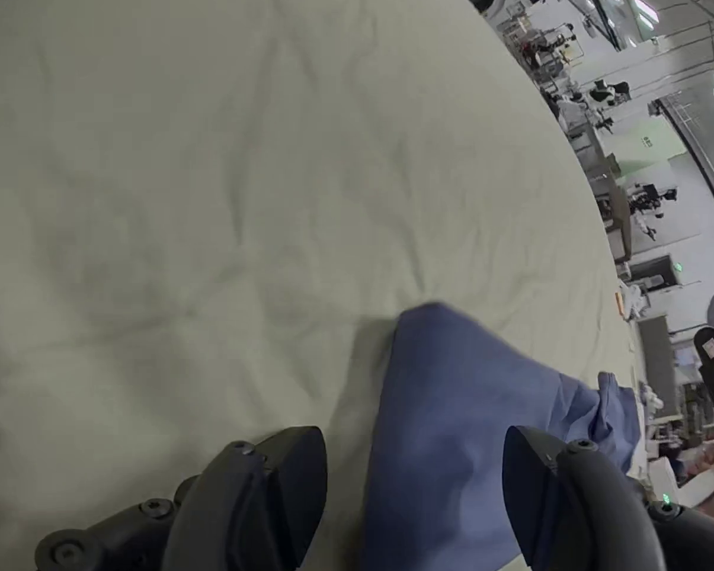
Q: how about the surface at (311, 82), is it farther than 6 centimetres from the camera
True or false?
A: true
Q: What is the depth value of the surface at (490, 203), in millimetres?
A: Roughly 252 millimetres.
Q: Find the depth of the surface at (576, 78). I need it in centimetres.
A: It's 510.8 centimetres away.
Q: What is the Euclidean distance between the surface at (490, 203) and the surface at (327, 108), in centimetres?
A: Estimated: 16.1 centimetres.
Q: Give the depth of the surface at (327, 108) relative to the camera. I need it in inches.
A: Close to 5.9 inches.
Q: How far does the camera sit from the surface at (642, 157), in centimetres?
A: I'd say 377.0 centimetres.
